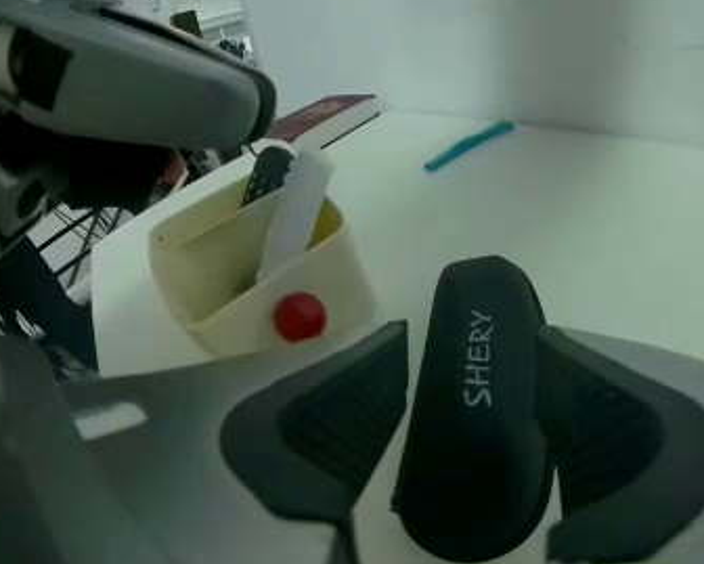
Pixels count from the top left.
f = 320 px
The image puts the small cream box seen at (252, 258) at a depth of 226mm.
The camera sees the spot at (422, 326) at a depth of 232mm.
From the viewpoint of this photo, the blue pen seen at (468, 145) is 372mm away.
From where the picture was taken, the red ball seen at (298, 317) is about 192mm away.
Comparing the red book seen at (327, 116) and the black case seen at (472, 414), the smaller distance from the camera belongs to the black case.
